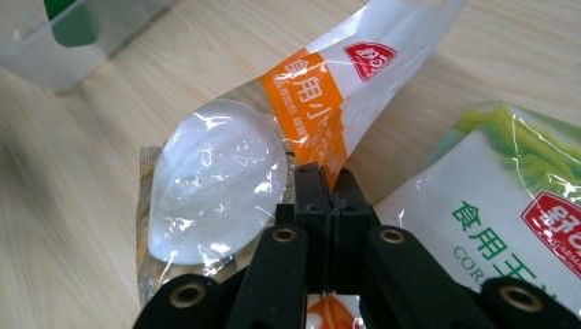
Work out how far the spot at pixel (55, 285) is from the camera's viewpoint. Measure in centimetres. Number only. 18.7
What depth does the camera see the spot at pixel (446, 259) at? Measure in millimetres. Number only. 108
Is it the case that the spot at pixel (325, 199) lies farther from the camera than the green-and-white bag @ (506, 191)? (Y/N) N
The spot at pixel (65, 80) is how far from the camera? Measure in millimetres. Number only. 250
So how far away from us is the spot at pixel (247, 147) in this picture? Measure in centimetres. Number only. 14.4
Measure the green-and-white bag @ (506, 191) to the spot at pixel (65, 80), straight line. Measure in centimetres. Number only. 31.7
